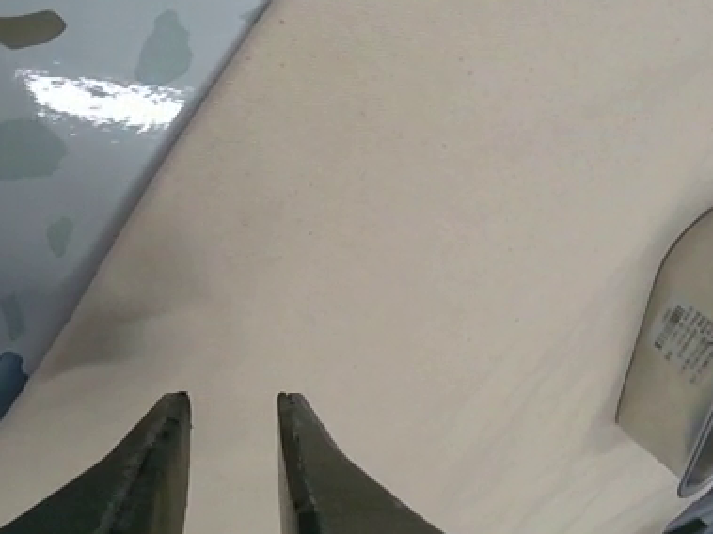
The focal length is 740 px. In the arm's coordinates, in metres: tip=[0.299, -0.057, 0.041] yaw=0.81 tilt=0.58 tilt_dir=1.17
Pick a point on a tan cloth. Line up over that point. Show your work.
Tan cloth: at (550, 36)
Where the gripper would land: (170, 317)
Error right in the picture ≈ 0.110 m
Error up in the picture ≈ 0.047 m
Picture right, in the arm's axes = (cos(yaw), sin(yaw)) = (cos(0.81), sin(0.81)) = (0.689, 0.724)
Picture up, in the arm's axes = (-sin(yaw), cos(yaw)) = (-0.724, 0.689)
Move = error right * picture right + error up * picture up = 0.110 * (0.689, 0.724) + 0.047 * (-0.724, 0.689) = (0.042, 0.112) m
Target = tip + move = (0.299, -0.057) + (0.042, 0.112) = (0.341, 0.055) m
Length of the move = sqrt(0.042^2 + 0.112^2) = 0.120 m
Lined up already (within 0.02 m)? 0.120 >= 0.02, so no
